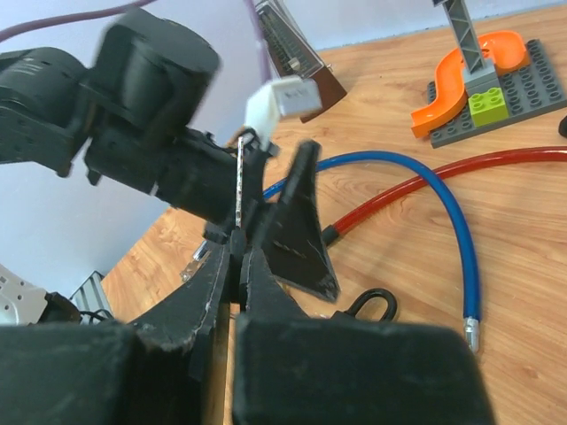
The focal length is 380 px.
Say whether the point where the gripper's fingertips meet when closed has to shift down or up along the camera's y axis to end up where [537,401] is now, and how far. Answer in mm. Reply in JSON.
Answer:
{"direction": "down", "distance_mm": 105}

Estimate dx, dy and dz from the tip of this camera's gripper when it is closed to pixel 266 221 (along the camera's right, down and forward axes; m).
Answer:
(0.008, -0.011, 0.112)

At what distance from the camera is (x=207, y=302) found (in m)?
0.088

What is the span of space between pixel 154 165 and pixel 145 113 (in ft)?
0.137

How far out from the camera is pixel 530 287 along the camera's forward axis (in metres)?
0.308

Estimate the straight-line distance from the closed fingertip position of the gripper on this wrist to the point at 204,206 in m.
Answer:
0.140

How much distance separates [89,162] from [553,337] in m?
0.345

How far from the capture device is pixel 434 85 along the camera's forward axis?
52.6 cm

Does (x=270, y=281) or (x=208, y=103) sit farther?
(x=208, y=103)

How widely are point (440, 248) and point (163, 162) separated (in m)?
0.267

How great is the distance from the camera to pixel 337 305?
1.291 feet

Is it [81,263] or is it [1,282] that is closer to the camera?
[1,282]

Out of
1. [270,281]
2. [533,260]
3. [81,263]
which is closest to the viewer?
[270,281]

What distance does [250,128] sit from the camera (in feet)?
1.000

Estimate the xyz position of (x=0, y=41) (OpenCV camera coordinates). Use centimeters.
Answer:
(-48.6, -29.5, 60.3)

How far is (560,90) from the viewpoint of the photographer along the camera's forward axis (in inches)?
15.97

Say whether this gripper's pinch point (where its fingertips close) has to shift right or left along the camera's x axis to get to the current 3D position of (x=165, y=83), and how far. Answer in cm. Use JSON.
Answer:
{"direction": "left", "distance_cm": 5.0}

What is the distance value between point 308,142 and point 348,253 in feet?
0.655

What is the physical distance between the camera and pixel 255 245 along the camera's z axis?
258 millimetres

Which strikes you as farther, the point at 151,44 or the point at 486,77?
the point at 486,77

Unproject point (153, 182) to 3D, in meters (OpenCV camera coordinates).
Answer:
(-0.094, -0.022, 0.269)

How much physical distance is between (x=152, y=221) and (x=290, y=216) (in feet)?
2.174

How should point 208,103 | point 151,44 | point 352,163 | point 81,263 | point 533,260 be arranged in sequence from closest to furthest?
point 151,44 < point 533,260 < point 352,163 < point 81,263 < point 208,103

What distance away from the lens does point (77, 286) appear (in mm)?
792

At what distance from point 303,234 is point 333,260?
17.5cm

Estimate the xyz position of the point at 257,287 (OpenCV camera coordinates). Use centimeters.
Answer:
(-0.7, 1.9, 9.9)

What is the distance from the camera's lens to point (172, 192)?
27.2cm
